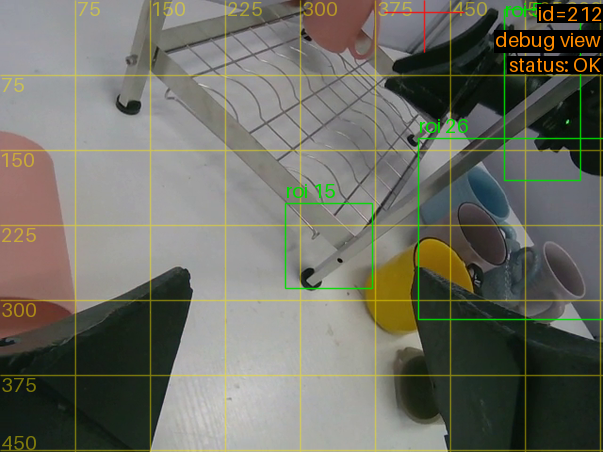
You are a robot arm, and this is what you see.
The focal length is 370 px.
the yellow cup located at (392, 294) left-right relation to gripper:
right
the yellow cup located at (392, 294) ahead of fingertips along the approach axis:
11.4 centimeters
